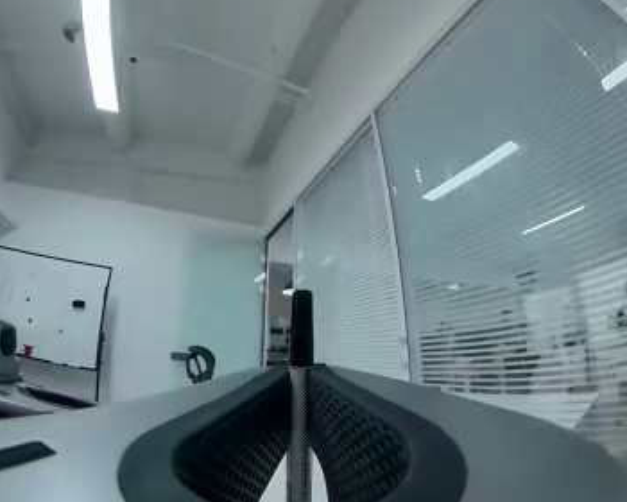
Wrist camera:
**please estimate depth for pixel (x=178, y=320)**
238.4 centimeters.

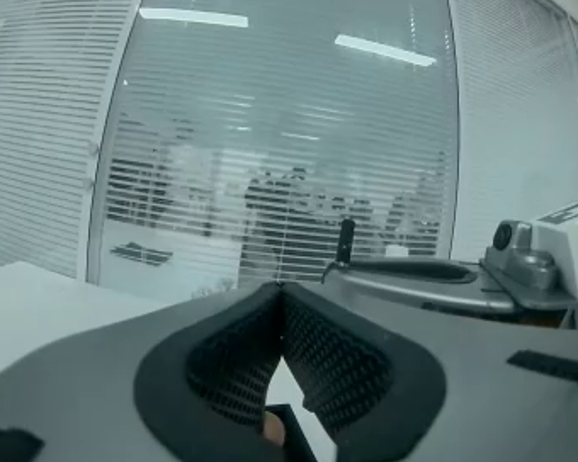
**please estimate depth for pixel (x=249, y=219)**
66.9 centimeters.

